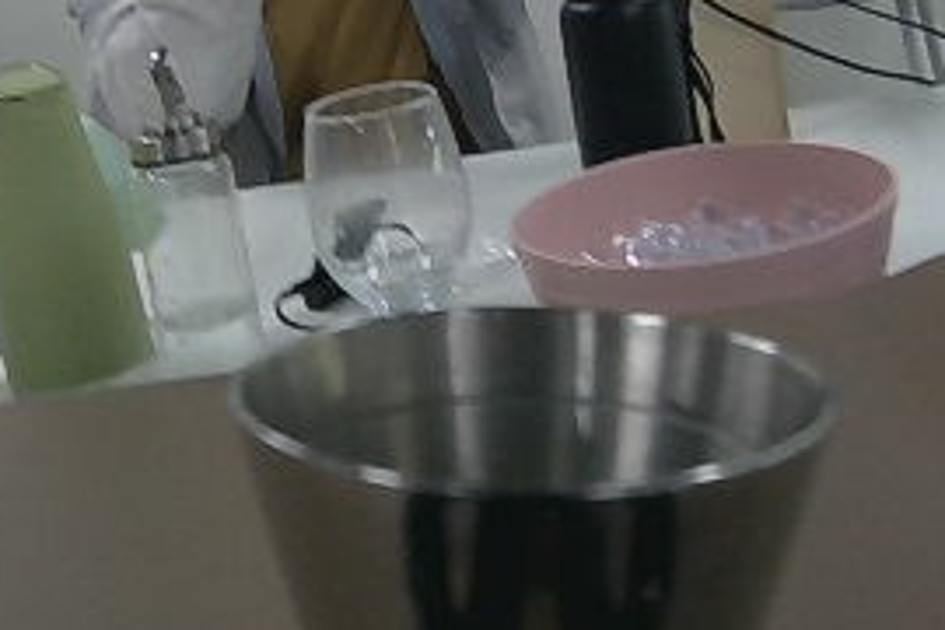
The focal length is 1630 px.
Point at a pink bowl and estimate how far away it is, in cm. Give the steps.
Position in the image: (810, 204)
Opposite edges: (512, 229), (890, 229)
Size in pixels = 890 - 512 = 378 px
Physical size ≈ 19.6 cm
Distance = focal length · physical size / size in pixels = 1630 · 19.6 / 378 = 84.5 cm
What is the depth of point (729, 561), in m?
0.204
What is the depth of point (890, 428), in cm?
54.2
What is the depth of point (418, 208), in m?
0.742
